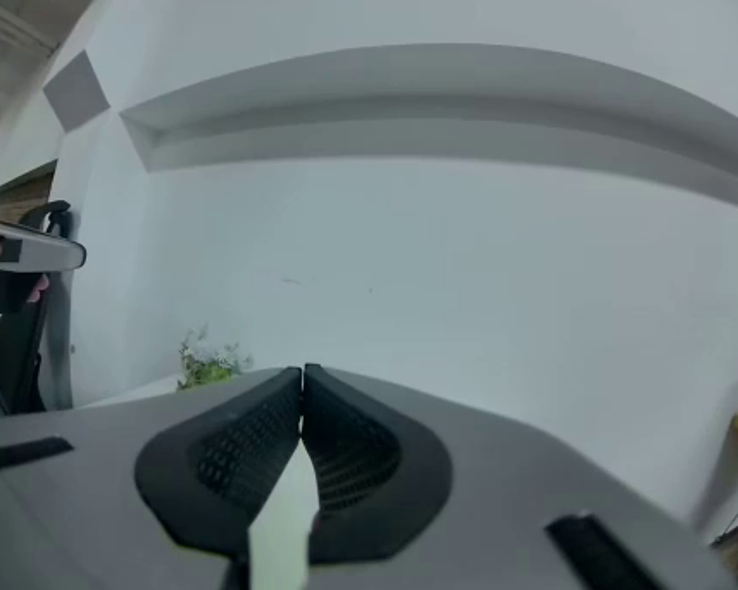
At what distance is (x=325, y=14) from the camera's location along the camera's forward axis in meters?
0.343

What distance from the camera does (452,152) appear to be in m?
0.500

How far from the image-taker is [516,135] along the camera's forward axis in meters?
0.480

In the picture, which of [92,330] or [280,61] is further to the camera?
[92,330]

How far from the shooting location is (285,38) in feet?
1.168

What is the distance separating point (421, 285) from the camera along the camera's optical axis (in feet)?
1.733

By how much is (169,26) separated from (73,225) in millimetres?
711

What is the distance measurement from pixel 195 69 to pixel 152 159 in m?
0.385

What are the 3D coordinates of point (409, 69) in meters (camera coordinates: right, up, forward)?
(0.103, 0.434, 0.405)

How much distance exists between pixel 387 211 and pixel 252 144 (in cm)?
39.5

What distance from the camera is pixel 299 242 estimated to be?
0.550m

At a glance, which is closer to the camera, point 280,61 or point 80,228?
point 280,61

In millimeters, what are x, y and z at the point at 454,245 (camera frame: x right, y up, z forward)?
(171, 93, 515)

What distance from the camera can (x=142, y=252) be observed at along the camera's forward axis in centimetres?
61.1

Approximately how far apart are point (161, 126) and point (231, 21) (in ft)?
1.384

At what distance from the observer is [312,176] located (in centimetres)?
53.6

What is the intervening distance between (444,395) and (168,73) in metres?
1.034

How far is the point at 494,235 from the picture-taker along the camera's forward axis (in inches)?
19.89

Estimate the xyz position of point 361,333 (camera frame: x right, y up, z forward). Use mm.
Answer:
(-15, -80, 548)
